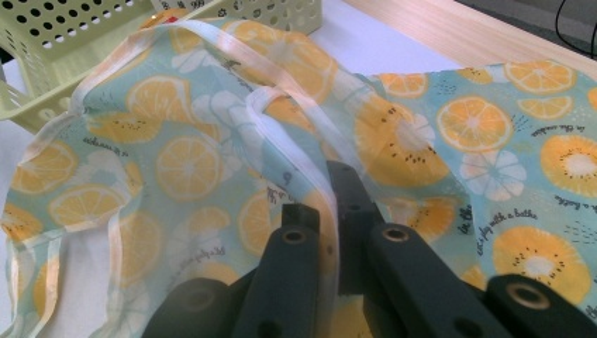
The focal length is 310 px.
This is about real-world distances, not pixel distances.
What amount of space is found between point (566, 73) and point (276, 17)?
241mm

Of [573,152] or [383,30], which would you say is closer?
[573,152]

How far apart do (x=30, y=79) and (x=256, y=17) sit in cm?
20.9

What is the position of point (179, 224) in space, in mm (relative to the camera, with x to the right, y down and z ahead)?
(-82, 38, 213)

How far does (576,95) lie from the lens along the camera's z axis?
0.225 m

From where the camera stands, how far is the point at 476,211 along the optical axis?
0.197m

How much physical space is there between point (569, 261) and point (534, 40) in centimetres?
23.1

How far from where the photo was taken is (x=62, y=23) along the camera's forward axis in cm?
34.2

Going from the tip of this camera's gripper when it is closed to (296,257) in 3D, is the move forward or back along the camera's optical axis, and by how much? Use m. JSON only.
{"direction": "back", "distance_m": 0.046}

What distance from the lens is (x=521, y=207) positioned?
0.195 metres

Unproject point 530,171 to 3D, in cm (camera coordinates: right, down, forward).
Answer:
(15.7, 0.1, 20.4)

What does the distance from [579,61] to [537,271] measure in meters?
0.222

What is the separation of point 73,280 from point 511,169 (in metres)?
0.320

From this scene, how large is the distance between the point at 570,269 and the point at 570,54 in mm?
222

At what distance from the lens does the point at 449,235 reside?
0.564 ft

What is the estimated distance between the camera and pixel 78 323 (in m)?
0.206

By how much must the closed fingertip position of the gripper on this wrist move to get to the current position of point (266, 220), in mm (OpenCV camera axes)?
(-29, 25, 91)

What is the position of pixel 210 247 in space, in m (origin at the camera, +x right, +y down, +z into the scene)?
(-0.059, 0.052, 0.206)

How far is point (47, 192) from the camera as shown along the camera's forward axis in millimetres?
208

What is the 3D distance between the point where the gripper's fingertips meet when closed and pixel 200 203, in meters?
0.124

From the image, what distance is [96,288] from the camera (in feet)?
0.708

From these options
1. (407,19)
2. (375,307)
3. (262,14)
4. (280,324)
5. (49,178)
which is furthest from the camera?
(407,19)

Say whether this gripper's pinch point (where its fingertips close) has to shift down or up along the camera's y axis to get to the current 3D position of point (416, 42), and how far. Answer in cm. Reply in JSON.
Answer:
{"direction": "up", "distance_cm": 13.1}

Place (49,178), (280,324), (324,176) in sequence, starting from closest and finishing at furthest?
1. (280,324)
2. (324,176)
3. (49,178)

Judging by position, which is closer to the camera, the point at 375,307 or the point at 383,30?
the point at 375,307

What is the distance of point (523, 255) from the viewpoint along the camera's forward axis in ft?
0.594

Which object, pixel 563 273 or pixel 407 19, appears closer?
pixel 563 273
